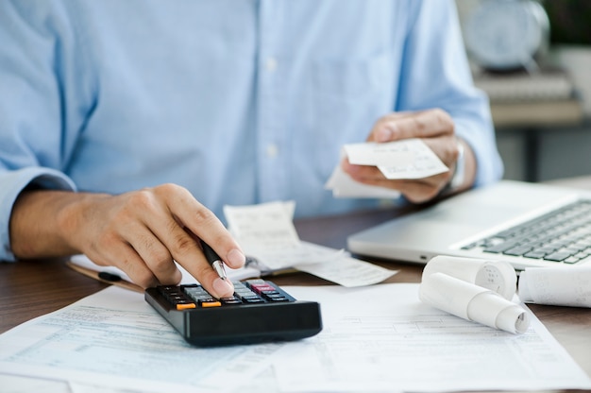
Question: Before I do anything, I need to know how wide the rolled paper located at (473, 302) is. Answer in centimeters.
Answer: ~2.5 cm

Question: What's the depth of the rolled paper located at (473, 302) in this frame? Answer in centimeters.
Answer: ~90.0 cm

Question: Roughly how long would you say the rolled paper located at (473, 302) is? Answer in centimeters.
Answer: ~8.2 cm

